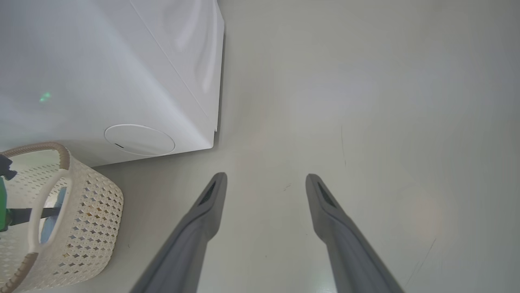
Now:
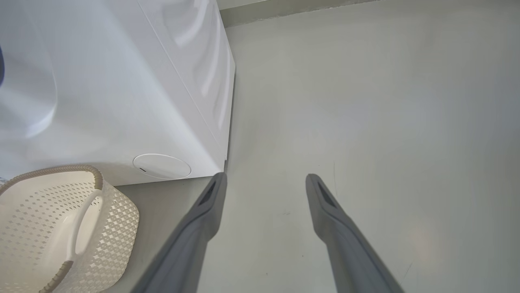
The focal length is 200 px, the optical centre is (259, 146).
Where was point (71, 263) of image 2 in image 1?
[36, 255]
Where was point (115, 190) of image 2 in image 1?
[89, 170]
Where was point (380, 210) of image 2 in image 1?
[397, 179]
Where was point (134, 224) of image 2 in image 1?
[117, 207]
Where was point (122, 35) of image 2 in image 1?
out of view
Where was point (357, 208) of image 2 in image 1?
[370, 179]
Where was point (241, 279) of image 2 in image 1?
[238, 263]
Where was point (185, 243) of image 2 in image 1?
on the gripper
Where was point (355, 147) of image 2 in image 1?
[366, 109]
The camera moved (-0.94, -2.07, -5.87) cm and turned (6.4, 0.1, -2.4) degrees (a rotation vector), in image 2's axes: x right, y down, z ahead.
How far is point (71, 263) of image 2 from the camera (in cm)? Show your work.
In image 1: (36, 255)
Lens distortion: too large to triangulate
Estimated depth ≈ 25.9 cm
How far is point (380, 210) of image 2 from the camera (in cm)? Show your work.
In image 1: (397, 179)
Lens distortion: small
With the camera's turn undone = (397, 179) rotated by (-6.4, -0.1, 2.4) degrees = (398, 208)
Shift in x = 398 - 380 = 18 px
Pixels from centre = 398 - 259 = 139 px
Depth = (focal length * move right - pixels from centre * move ahead) / shift = (200 * (-0.94) - 139 * (-5.87)) / 18 = (-188 - (-815.93)) / 18 = 627.93 / 18 = 34.9 cm
